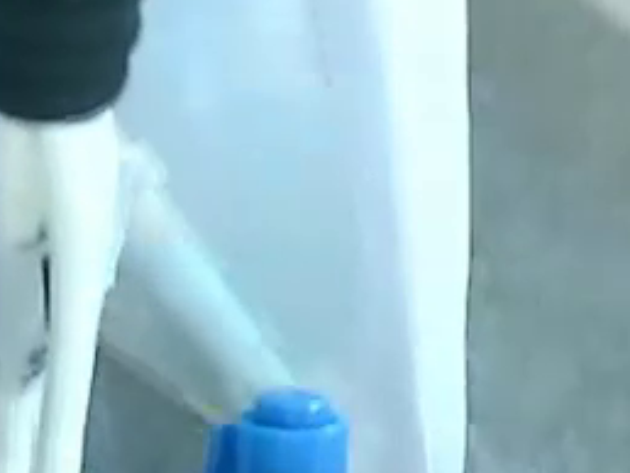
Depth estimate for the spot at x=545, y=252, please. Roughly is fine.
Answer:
About 16 in.
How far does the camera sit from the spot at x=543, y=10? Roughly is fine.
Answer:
About 21 in.
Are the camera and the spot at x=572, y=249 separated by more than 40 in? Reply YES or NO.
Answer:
NO.
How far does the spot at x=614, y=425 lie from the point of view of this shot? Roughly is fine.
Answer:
About 13 in.
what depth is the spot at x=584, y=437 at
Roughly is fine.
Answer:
About 13 in.
